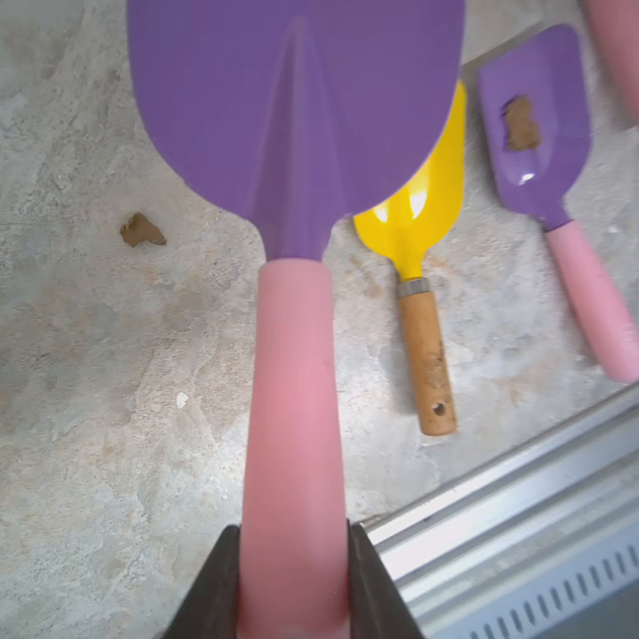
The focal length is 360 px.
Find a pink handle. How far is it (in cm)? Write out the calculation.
Pixel: (600, 307)
Endpoints: (559, 227), (635, 380)
Size in the image = sqrt((635 - 559)^2 + (380 - 227)^2) = 171 px
Physical size: about 10.1 cm
Distance = focal length * physical size / size in the image = 360 * 10.1 / 171 = 21.3 cm
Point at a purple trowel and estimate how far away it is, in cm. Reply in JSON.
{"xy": [536, 72], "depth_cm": 20.7}
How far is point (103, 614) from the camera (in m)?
0.23
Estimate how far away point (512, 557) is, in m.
0.26
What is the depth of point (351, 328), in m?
0.23
